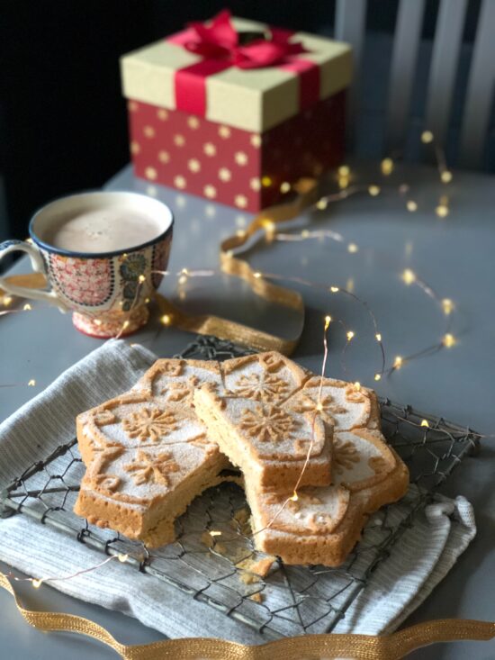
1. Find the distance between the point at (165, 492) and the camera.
80.8 cm
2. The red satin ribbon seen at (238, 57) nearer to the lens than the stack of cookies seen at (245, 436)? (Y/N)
N
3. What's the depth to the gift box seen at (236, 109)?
111.4 cm
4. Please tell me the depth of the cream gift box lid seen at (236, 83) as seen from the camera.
111.1 cm
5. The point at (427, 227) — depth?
115.1 cm
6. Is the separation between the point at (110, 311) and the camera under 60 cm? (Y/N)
N
